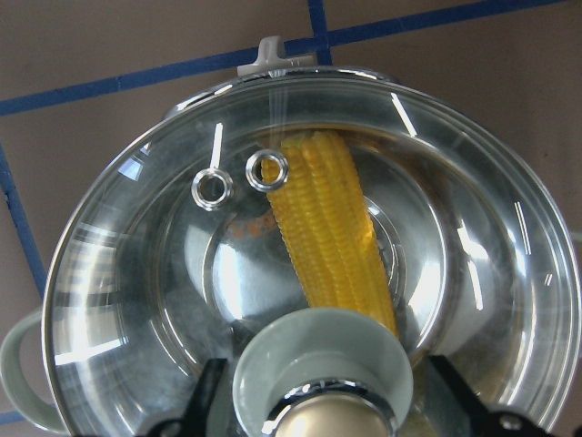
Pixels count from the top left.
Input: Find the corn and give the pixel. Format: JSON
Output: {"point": [331, 236]}
